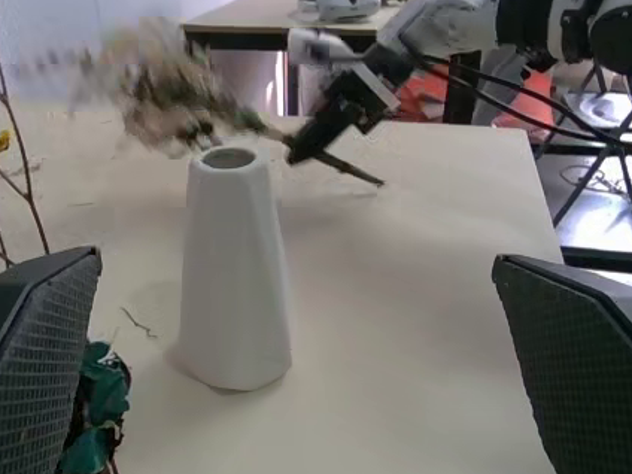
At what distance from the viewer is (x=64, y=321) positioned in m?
0.083

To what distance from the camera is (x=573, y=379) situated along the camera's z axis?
3.30 inches

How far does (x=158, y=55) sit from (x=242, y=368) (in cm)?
26.5

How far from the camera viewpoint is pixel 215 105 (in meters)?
0.485

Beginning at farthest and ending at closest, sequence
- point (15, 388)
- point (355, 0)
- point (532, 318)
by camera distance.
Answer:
point (355, 0)
point (532, 318)
point (15, 388)

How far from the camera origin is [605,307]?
7.9 centimetres

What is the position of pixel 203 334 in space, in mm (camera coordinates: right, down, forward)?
(-67, 58, 348)

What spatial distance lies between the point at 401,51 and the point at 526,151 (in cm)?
28.3

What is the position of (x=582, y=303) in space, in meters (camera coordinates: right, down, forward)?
(0.035, 0.009, 0.082)

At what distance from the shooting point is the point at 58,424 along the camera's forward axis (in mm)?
80

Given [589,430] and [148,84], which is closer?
[589,430]

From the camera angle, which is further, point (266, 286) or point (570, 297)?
point (266, 286)

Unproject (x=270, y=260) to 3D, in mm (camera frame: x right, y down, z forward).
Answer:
(-26, 13, 331)

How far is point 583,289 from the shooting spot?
0.083m

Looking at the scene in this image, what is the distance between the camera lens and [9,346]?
0.065 metres

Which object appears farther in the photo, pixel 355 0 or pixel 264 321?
pixel 355 0

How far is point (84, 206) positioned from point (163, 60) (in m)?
0.199

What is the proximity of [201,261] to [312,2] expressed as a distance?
53.98 inches

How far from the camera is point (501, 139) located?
29.64 inches

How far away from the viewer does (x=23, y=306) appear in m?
0.071

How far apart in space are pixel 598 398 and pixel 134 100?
45.7 centimetres

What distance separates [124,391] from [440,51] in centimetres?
44.8

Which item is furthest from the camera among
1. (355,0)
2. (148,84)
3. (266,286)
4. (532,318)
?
(355,0)
